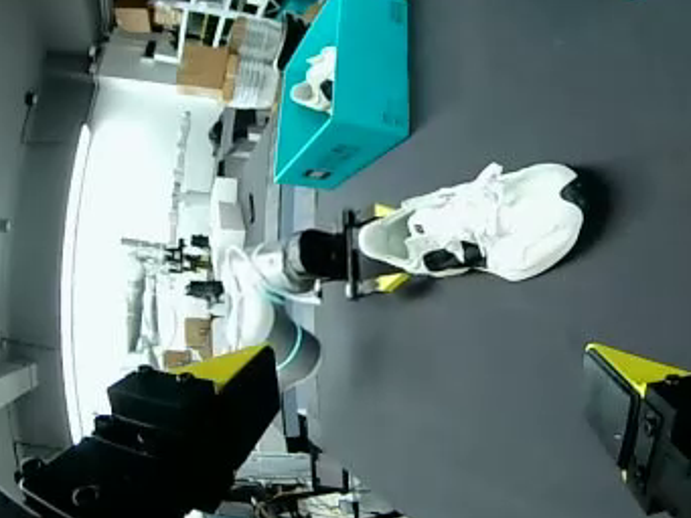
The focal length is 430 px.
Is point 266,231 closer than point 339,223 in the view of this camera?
No

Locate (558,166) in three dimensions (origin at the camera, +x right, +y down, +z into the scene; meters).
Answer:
(0.188, -0.080, 0.338)

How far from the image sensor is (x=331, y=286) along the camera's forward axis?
3.221ft

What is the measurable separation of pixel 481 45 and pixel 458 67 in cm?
5.3

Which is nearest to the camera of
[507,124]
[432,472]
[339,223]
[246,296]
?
[507,124]

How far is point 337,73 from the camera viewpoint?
2.056 ft

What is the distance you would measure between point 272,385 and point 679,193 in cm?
33.3

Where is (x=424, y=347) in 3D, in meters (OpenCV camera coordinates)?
(0.113, 0.132, 0.614)

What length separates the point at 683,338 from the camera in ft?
0.846

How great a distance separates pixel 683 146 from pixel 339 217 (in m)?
0.746

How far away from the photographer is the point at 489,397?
48.1 cm

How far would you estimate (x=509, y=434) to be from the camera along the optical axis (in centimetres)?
44.4

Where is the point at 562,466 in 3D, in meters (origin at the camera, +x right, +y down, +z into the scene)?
(0.211, 0.228, 0.367)

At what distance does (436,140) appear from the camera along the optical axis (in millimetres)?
597

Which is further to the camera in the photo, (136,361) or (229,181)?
(229,181)

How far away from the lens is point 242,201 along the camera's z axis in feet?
7.630

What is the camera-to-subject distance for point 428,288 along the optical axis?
0.609 metres

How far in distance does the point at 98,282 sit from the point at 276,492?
311.6 cm

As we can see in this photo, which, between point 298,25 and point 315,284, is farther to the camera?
point 298,25

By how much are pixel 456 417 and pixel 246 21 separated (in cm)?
320.5

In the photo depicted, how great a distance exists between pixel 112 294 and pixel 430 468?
181.60 inches

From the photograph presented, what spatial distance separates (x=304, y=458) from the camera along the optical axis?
2.311m

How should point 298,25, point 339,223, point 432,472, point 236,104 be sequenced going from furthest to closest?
point 236,104, point 298,25, point 339,223, point 432,472
